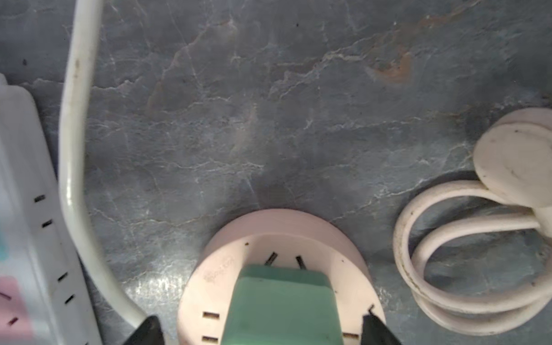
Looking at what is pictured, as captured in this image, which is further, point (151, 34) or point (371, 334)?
point (151, 34)

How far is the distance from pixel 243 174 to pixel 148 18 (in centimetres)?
8.8

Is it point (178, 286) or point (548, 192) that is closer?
point (548, 192)

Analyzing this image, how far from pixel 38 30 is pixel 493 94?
0.23 meters

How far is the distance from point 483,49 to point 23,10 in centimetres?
22.9

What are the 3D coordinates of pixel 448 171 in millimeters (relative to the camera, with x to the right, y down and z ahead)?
(86, -1, 159)

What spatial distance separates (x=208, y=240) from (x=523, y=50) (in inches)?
6.99

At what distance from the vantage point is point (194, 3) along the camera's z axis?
146mm

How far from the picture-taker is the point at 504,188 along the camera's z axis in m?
0.14

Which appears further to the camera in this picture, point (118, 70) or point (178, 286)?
point (178, 286)

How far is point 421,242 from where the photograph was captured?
164 mm

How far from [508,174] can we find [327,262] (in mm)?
84

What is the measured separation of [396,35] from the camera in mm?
146

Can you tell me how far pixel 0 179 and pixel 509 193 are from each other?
0.23 metres

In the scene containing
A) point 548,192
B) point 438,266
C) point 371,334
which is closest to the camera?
point 371,334

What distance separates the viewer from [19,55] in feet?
0.50

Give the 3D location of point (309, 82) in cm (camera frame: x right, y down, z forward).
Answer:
(1.6, -4.2, 15.2)

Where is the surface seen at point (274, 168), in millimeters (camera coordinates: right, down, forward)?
(-1, -2, 162)

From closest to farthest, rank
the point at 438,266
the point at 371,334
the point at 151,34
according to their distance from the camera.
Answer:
the point at 371,334
the point at 151,34
the point at 438,266

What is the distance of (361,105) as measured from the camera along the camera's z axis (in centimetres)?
15.3

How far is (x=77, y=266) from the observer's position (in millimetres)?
171

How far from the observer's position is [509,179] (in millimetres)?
137

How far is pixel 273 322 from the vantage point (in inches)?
4.12
